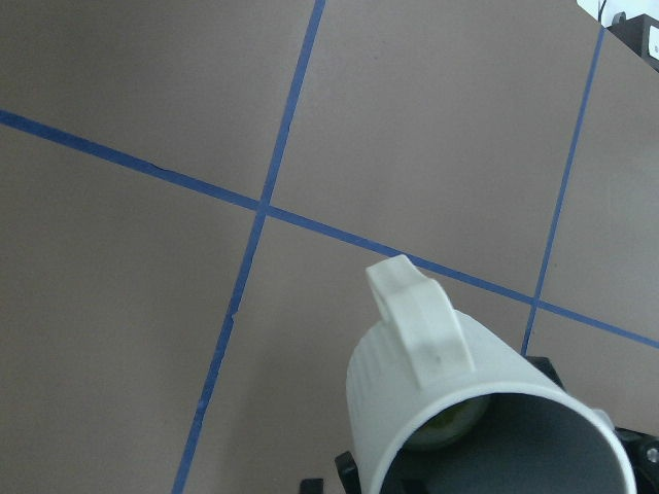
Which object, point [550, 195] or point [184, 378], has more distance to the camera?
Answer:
point [550, 195]
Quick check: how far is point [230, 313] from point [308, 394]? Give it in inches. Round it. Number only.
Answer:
5
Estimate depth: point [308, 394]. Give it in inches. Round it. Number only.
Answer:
19
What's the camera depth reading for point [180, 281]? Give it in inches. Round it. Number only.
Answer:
16
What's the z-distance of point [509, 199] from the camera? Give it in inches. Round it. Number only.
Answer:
23
